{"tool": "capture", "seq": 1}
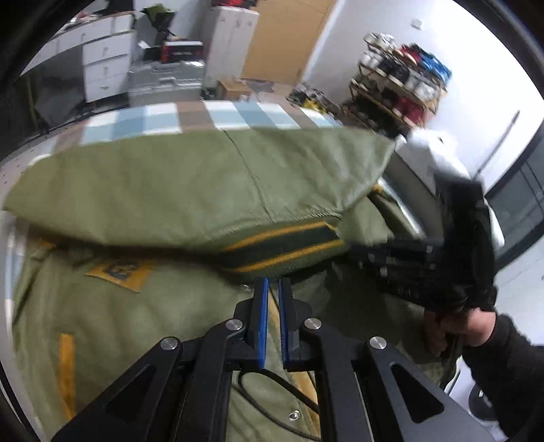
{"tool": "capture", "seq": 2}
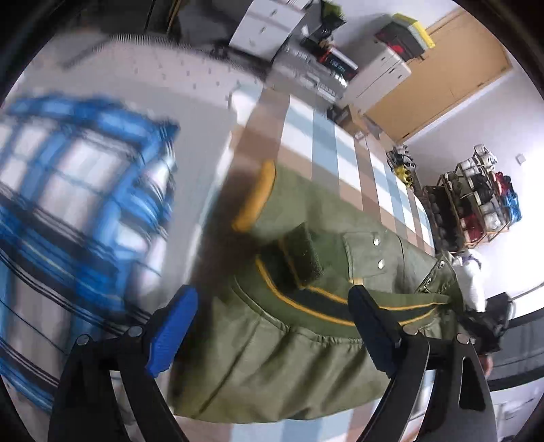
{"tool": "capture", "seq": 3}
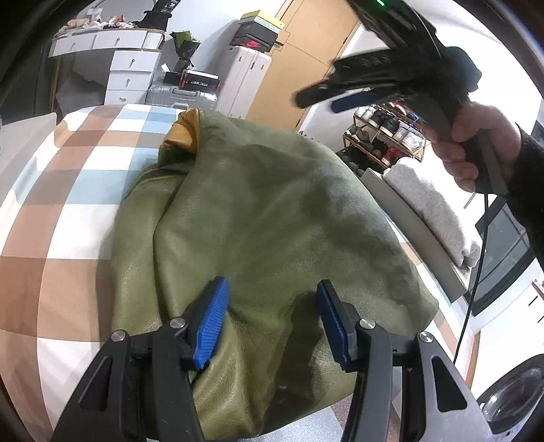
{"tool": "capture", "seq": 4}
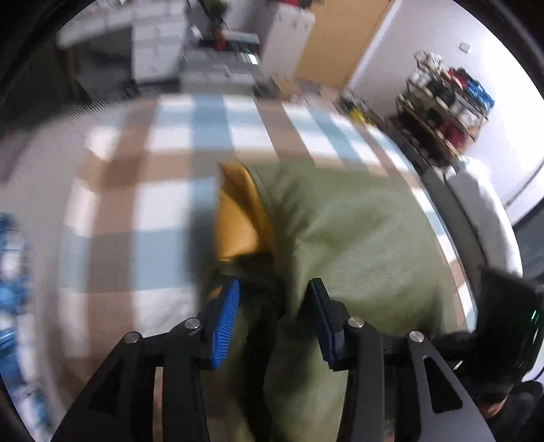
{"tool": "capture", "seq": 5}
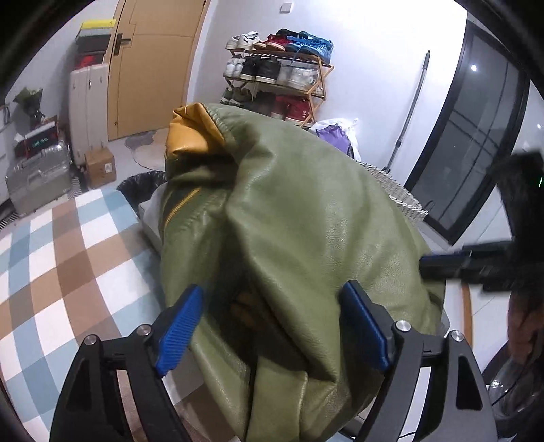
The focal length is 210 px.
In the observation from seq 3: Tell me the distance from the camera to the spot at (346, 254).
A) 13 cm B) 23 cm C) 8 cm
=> A
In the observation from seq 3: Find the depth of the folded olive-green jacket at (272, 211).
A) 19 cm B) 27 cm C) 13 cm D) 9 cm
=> C
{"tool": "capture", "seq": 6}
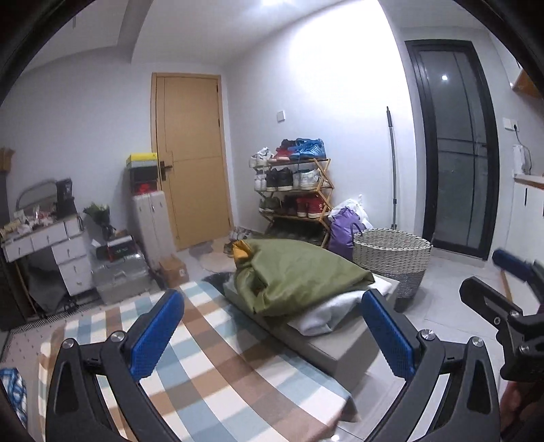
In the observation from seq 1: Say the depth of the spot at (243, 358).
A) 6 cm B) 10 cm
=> A
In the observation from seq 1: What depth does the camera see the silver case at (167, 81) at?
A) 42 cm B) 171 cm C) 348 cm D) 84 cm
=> D
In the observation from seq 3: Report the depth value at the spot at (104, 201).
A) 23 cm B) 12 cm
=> B
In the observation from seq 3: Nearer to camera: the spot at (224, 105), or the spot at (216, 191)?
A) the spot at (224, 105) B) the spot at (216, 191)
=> B
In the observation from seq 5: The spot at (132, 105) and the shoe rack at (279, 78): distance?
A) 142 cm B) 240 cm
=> A
